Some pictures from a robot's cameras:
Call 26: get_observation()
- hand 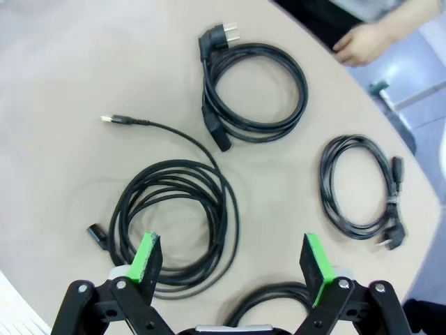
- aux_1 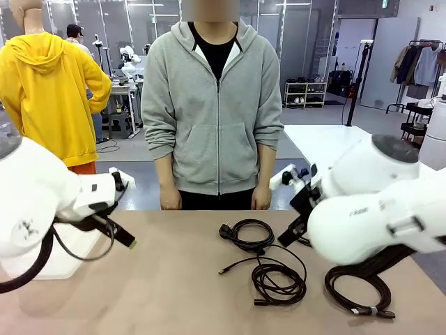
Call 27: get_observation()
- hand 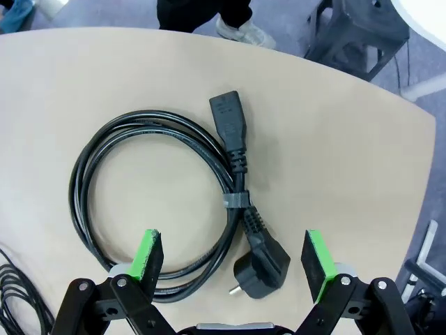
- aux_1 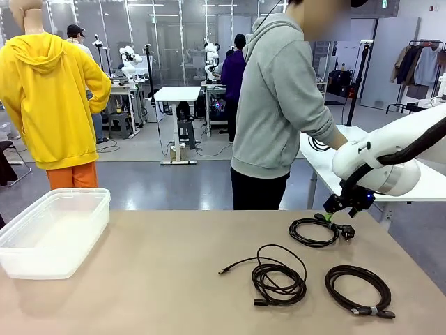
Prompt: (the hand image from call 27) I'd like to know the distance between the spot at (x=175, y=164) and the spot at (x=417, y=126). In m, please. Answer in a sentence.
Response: The distance separating the spot at (x=175, y=164) and the spot at (x=417, y=126) is roughly 0.225 metres.

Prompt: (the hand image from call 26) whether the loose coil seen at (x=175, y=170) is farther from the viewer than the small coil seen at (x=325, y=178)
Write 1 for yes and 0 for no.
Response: 0

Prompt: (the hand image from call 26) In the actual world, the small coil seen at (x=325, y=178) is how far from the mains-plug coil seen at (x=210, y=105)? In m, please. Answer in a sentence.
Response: Going straight from the small coil seen at (x=325, y=178) to the mains-plug coil seen at (x=210, y=105) covers 0.186 metres.

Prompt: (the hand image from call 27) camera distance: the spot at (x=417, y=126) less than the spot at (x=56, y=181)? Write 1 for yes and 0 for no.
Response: 1

